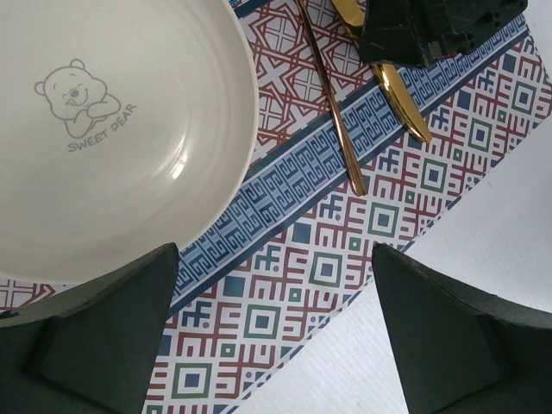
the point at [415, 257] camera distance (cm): 29
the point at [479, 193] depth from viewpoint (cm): 31
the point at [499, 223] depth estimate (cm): 32
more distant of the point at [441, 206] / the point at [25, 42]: point at [441, 206]
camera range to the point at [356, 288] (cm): 27
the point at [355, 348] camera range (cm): 28
